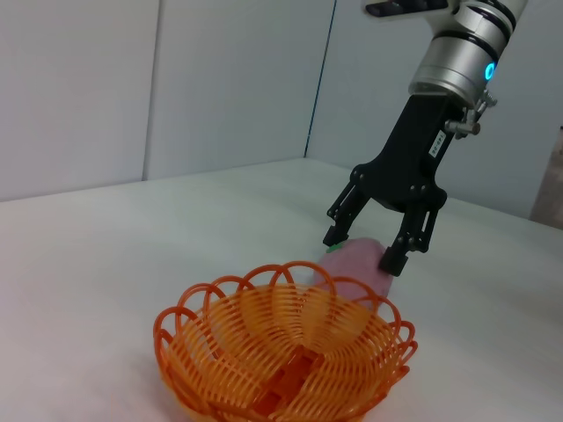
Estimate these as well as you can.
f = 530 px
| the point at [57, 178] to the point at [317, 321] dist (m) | 0.319 |
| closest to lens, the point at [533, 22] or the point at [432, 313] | point at [432, 313] |
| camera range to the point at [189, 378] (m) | 0.257 |
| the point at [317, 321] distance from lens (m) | 0.329 |
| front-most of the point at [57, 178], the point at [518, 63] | point at [57, 178] |
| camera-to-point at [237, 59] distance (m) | 0.672 |
